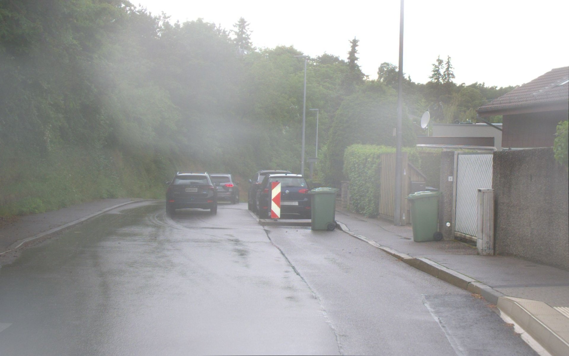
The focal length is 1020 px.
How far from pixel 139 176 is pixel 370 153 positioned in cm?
3151

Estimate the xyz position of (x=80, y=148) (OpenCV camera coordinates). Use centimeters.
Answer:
(-844, -106, 4241)

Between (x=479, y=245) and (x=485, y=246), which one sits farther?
(x=479, y=245)

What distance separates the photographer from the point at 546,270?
14.5 meters

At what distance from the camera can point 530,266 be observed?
15.0 meters

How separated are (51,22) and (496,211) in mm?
12093

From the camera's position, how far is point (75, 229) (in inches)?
982

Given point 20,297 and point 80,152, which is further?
point 80,152

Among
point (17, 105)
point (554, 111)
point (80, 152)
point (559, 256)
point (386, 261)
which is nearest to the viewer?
point (559, 256)

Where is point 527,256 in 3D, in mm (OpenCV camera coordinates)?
(3945, 1306, 16367)

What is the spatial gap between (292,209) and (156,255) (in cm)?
1044

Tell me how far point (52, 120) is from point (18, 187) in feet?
18.3

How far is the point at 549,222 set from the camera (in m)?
15.3

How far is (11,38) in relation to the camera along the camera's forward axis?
2314cm

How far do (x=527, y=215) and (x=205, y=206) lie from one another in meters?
13.1

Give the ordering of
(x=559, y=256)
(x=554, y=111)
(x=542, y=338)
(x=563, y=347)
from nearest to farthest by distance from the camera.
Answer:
(x=563, y=347) < (x=542, y=338) < (x=559, y=256) < (x=554, y=111)

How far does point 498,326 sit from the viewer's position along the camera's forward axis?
9.97m

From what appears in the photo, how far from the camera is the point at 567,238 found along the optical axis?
14.6 meters

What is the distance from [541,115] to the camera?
40.5 m

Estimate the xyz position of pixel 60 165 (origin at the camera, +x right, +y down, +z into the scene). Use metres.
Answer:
(-7.96, -0.34, 36.36)

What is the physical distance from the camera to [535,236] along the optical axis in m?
16.0

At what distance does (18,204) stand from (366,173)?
10.7 m

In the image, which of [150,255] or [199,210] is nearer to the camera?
[150,255]
